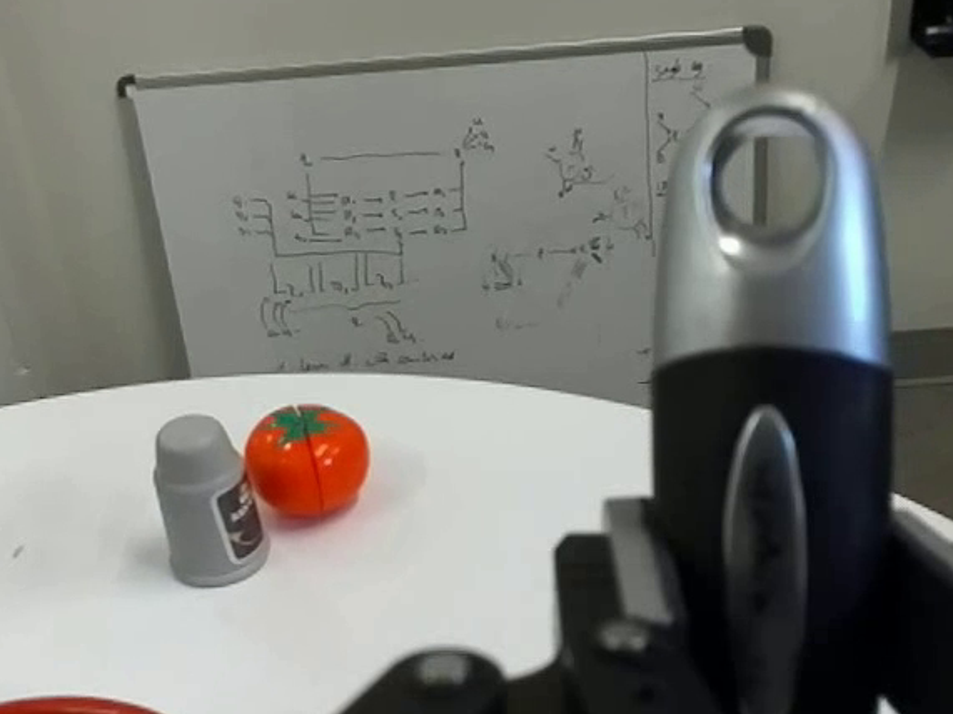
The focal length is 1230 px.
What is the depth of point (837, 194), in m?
0.150
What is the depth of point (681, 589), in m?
0.154
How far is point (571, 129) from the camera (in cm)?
193.7
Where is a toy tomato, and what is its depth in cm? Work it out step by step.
Pixel: (307, 449)
Opposite edges: (306, 404), (306, 516)
Size in pixels = 516 - 404 = 112 px
Actual size ~ 5.4 cm
Distance from the camera = focal length * actual size / size in pixels = 1230 * 5.4 / 112 = 59.3 cm
